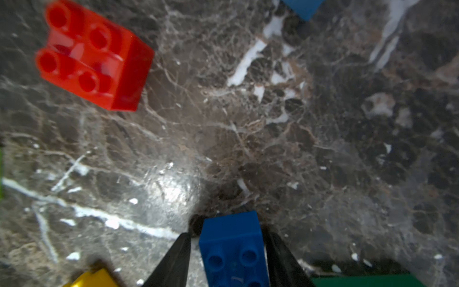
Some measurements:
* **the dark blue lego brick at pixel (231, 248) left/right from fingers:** 0.2 centimeters to the right
